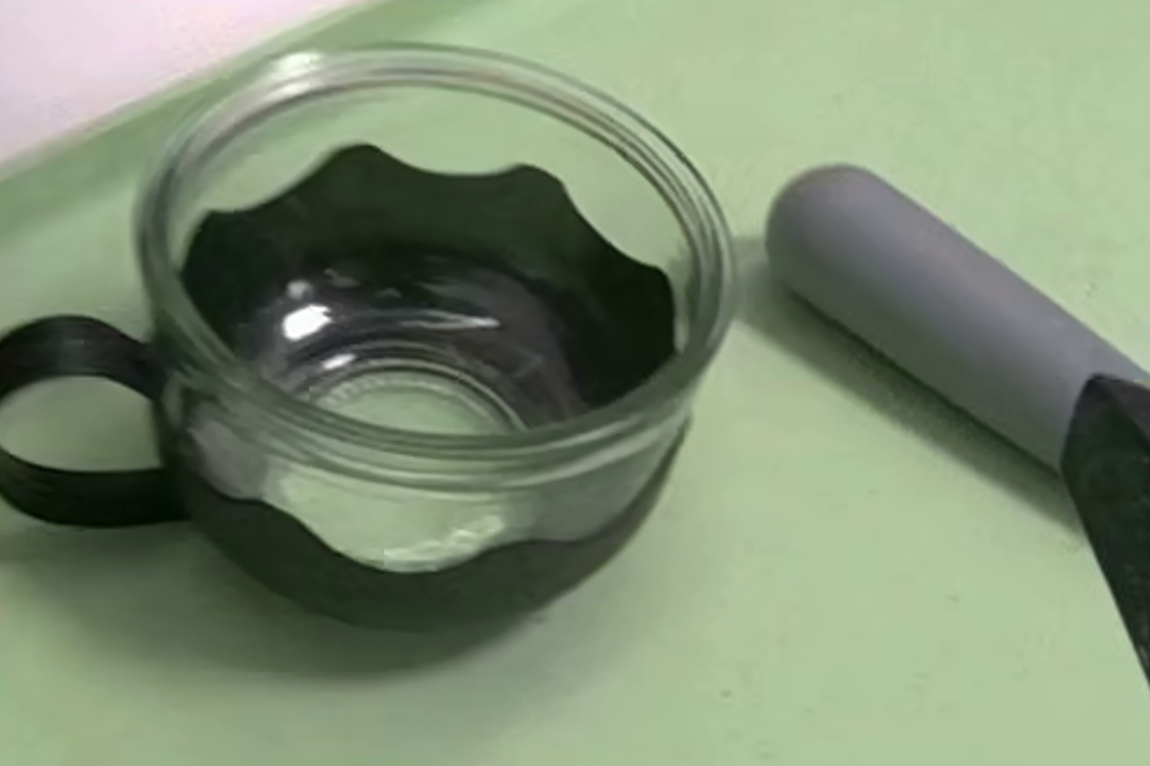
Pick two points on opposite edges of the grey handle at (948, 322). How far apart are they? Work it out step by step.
Actual size ≈ 2.2 cm
Opposite edges: (913, 373), (993, 258)
Apparent size = sqrt((993 - 913)^2 + (373 - 258)^2) = 140 px
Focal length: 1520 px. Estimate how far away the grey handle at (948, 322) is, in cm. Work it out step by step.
Depth = focal length * actual size / apparent size = 1520 * 2.2 / 140 = 23.9 cm
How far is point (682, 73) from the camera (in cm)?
29.8
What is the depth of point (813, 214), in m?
0.246
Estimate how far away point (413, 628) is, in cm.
20.3
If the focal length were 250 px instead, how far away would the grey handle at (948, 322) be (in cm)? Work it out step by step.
Depth = focal length * actual size / apparent size = 250 * 2.2 / 140 = 3.9 cm
